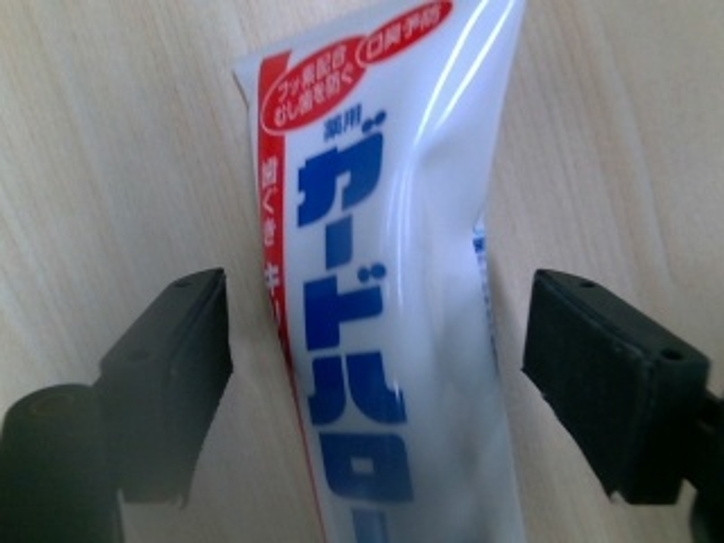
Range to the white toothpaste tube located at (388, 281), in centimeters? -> 7 centimeters
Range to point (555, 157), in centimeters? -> 12 centimeters
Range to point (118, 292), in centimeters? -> 11 centimeters
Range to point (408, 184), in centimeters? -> 7 centimeters
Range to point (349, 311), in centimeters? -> 8 centimeters
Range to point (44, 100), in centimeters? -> 10 centimeters
